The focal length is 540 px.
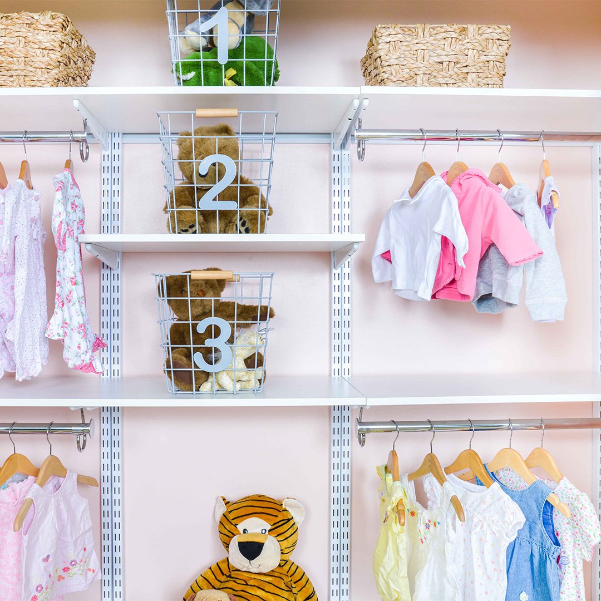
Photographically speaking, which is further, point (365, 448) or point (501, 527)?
point (365, 448)

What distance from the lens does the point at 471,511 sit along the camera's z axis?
128 centimetres

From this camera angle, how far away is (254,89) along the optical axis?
4.01 feet

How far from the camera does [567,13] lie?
1.58 meters

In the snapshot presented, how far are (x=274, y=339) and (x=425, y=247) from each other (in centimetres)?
50

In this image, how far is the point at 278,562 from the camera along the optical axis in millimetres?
1402

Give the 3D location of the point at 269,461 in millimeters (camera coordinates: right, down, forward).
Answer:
(-89, 466, 1561)

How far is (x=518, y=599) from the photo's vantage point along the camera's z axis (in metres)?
1.26

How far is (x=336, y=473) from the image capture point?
1547mm

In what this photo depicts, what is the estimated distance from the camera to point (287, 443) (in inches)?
61.4

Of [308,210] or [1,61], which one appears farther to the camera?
[308,210]

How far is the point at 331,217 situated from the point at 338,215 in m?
0.02

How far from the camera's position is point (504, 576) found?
1.22 m

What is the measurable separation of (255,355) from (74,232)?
0.53 m

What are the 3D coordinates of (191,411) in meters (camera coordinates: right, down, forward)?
(-0.31, 0.32, 1.55)

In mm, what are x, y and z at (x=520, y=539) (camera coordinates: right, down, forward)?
(524, 569, 1283)

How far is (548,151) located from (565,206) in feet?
0.56

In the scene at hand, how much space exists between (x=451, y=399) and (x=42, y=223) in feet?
3.80

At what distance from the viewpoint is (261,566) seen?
4.55 ft

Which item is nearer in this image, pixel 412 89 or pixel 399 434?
pixel 412 89

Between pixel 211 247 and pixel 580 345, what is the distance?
44.1 inches
